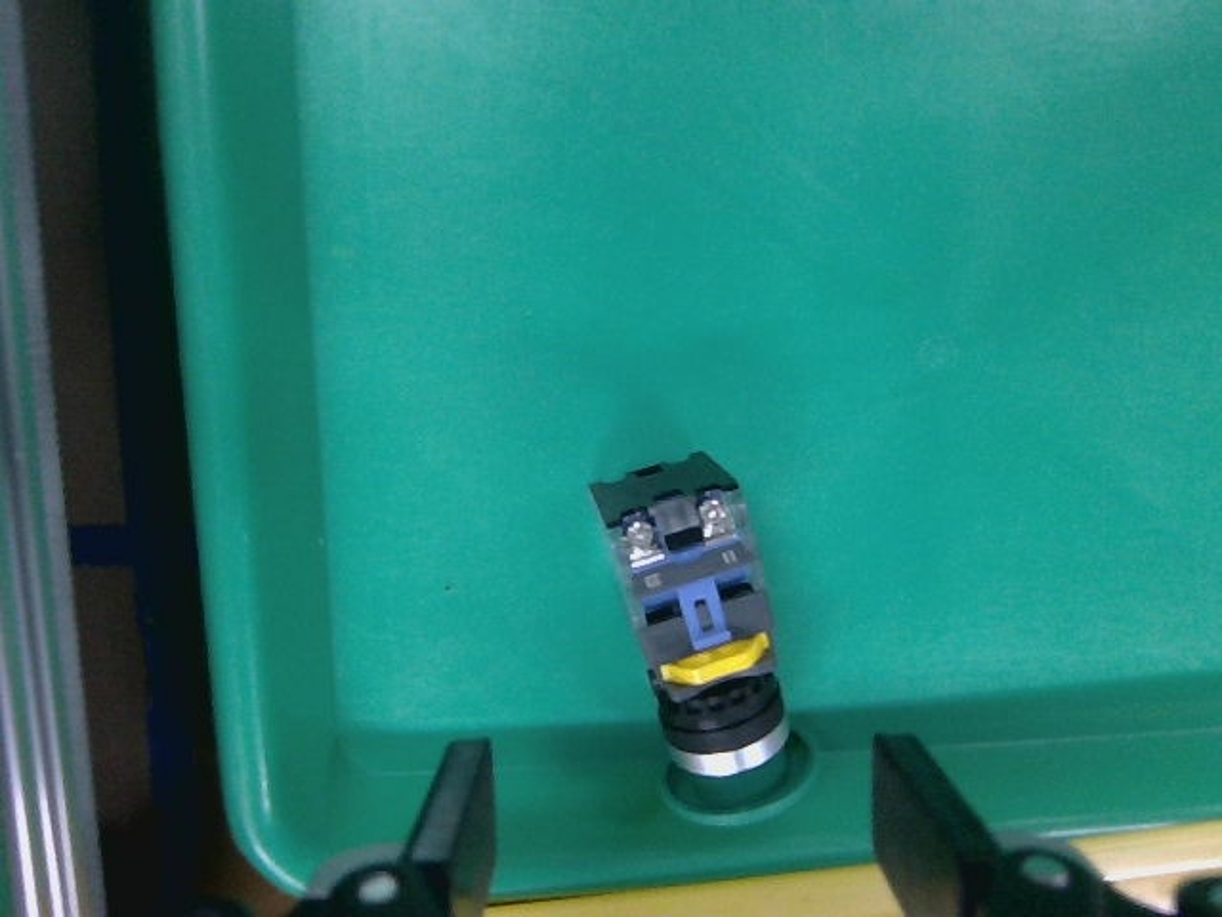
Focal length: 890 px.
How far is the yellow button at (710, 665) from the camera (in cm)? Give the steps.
True size ≈ 2.4 cm
Endpoints: (666, 680), (768, 646)
Size in the image = √((768 − 666)² + (680 − 646)²) = 108 px
Distance = focal length × true size / size in the image = 890 × 2.4 / 108 = 19.8 cm
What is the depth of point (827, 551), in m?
0.227
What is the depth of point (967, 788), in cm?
23.4
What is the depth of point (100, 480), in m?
0.200
